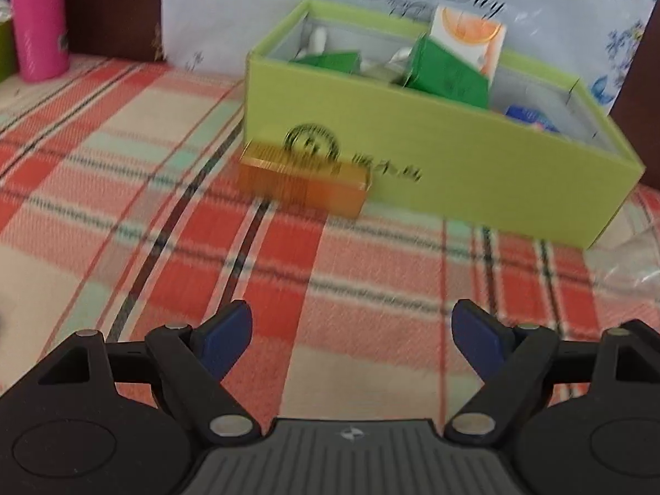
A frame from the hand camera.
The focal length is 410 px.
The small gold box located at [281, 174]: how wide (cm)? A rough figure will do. 3 centimeters
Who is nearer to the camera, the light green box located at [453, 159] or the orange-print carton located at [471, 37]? the light green box
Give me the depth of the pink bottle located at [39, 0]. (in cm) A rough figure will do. 29 centimeters
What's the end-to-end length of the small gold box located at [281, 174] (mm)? 82 millimeters
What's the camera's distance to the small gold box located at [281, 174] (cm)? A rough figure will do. 25 centimeters
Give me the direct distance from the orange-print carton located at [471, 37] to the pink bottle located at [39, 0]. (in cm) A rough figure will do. 43 centimeters
